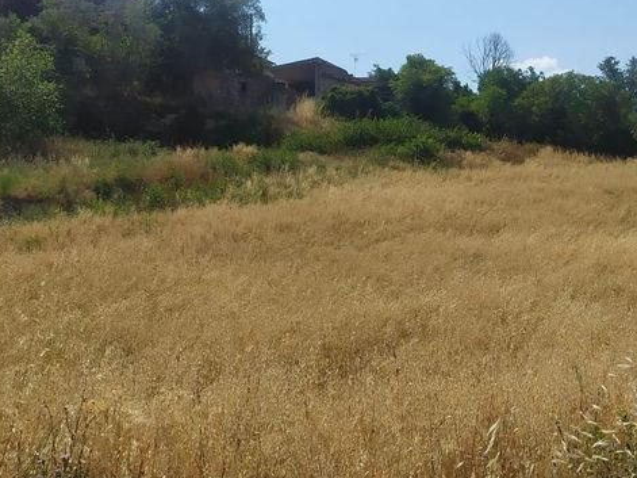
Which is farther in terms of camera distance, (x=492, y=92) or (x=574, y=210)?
(x=492, y=92)

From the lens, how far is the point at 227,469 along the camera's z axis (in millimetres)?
3999

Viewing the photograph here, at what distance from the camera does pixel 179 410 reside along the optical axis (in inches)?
192

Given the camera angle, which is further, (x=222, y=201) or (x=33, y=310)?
(x=222, y=201)

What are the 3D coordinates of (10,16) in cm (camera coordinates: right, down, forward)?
(-1406, -1015, 4167)

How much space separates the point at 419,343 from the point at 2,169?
63.2 ft

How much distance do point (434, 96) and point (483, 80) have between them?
9320 mm

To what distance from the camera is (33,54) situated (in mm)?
32545

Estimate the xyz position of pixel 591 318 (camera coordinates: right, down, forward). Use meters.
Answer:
(2.86, 0.84, 9.03)

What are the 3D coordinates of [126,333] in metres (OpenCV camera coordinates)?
(-2.00, 1.00, 9.38)

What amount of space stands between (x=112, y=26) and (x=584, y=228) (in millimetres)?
26805

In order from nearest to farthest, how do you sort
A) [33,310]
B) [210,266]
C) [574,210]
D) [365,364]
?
[365,364], [33,310], [210,266], [574,210]

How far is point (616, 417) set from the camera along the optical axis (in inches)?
152

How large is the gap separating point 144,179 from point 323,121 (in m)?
19.1

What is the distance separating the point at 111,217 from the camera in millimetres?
19740

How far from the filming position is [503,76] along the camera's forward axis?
54.6m

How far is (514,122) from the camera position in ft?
162

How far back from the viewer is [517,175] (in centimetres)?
3216

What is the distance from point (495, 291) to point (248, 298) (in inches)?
126

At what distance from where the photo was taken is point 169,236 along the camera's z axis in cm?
1728

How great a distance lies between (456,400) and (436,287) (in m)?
7.50

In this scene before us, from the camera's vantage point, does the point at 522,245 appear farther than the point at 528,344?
Yes

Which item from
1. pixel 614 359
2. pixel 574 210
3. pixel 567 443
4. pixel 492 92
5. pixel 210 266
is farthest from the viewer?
pixel 492 92
